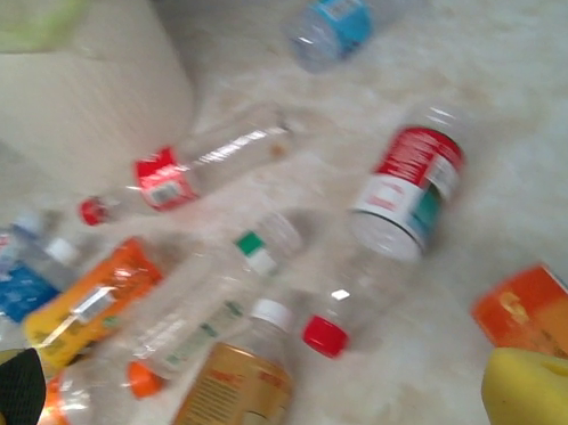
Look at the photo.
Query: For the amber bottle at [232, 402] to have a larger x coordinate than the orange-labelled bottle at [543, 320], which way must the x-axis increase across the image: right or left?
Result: left
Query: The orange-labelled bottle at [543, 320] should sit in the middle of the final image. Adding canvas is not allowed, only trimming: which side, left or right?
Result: left
